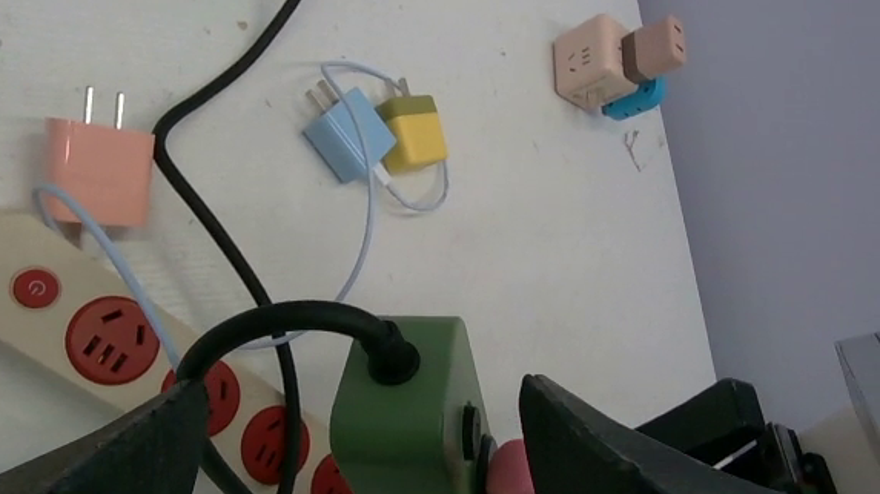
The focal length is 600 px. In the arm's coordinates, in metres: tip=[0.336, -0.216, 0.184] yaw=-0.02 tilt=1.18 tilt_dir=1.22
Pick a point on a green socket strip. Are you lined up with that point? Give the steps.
Green socket strip: pixel (410, 444)
Where the gripper would land if it went straight down: (365, 385)
Offset right in the image: about 0.005 m
Offset up in the image: about -0.014 m
Image right, in the arm's axes = (cos(yaw), sin(yaw)) = (cos(-0.02), sin(-0.02)) = (1.000, -0.020)
Image up, in the arm's axes = (-sin(yaw), cos(yaw)) = (0.020, 1.000)
Move = offset right * image right + offset up * image up = 0.005 * (1.000, -0.020) + (-0.014) * (0.020, 1.000) = (0.005, -0.014) m
Goal = tip + move = (0.336, -0.216) + (0.005, -0.014) = (0.341, -0.230) m
Length of the move = sqrt(0.005^2 + (-0.014)^2) = 0.015 m
Lined up (within 0.02 m)? 0.015 < 0.02, so yes
